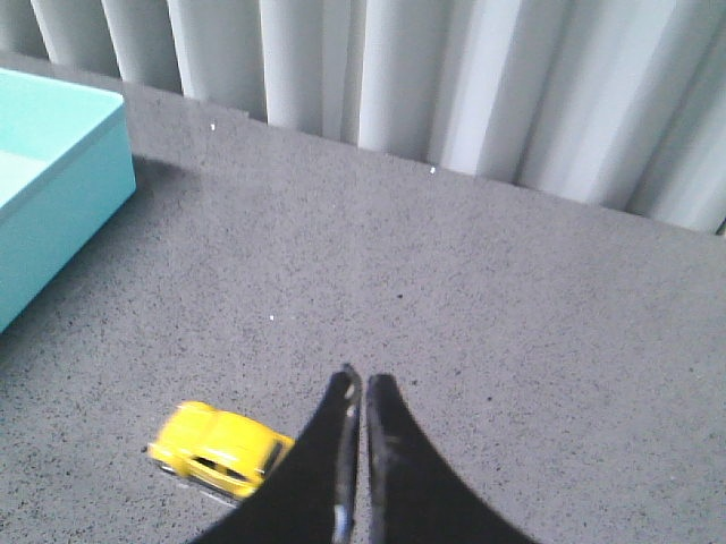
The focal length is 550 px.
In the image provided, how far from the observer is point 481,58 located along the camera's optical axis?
564 millimetres

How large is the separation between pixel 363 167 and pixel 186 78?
0.26m

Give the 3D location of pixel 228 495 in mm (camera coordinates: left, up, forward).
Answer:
(93, -158, 375)

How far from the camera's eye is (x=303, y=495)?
0.07m

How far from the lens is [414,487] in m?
0.07

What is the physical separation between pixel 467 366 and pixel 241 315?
0.653ft

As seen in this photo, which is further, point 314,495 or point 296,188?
point 296,188

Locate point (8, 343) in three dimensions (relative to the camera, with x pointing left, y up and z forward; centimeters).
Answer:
(28.8, -6.7, 44.9)

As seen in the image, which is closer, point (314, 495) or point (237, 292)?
point (314, 495)

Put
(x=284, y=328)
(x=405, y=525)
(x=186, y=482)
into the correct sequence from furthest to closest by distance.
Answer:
(x=284, y=328) > (x=186, y=482) > (x=405, y=525)

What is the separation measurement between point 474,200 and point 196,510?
41.1 centimetres

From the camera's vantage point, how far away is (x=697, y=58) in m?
0.52

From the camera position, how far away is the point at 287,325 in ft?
1.57

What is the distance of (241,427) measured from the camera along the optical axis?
35.5cm

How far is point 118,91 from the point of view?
73.1cm

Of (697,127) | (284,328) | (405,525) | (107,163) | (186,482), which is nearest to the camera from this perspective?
(405,525)

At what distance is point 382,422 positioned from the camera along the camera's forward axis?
0.09 metres

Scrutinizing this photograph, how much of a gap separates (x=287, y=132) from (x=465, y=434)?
43.4 centimetres

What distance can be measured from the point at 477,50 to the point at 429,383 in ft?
1.11

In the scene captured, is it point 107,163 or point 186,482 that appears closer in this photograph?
point 186,482

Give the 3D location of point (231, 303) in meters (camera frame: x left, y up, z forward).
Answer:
(0.120, -0.038, 0.493)

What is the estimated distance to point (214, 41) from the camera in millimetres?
660

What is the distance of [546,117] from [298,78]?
0.930 feet
